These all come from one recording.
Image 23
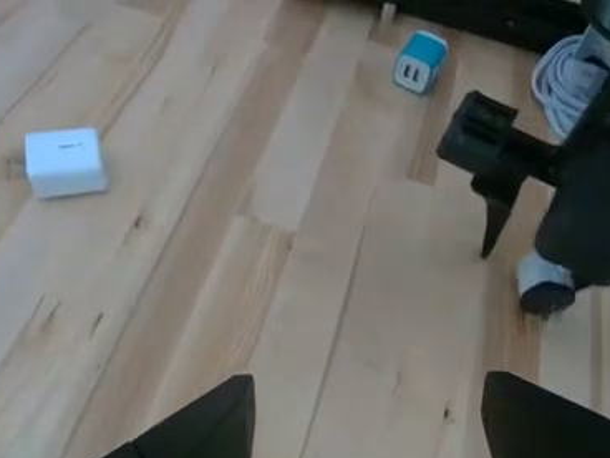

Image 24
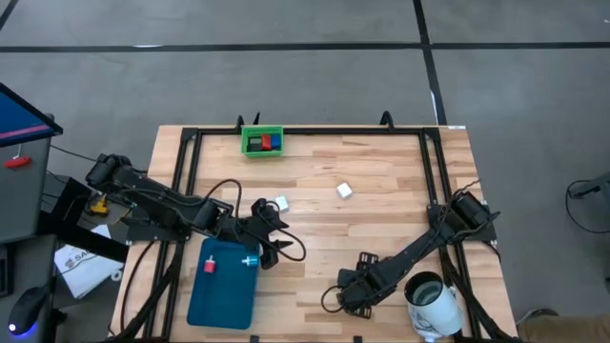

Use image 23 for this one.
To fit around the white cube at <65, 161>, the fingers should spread five centimetres.
